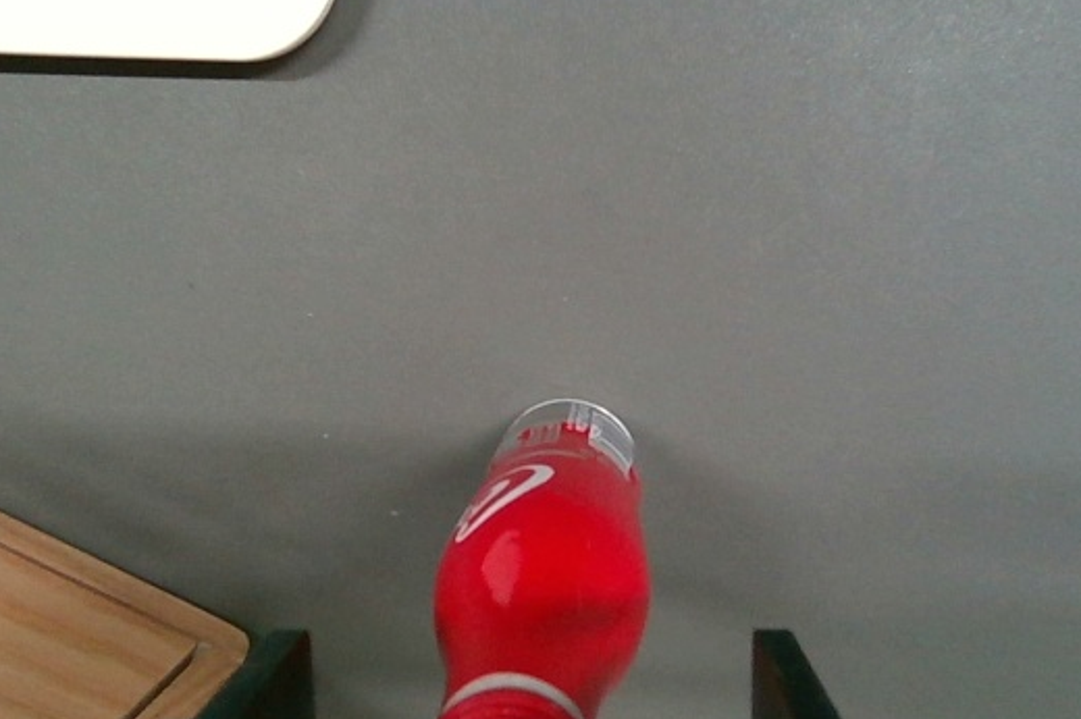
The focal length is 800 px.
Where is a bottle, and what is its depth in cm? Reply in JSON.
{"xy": [543, 591], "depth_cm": 16.0}
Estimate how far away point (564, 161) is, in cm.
27.5
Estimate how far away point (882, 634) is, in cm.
30.5
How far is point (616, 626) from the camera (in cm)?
16.4
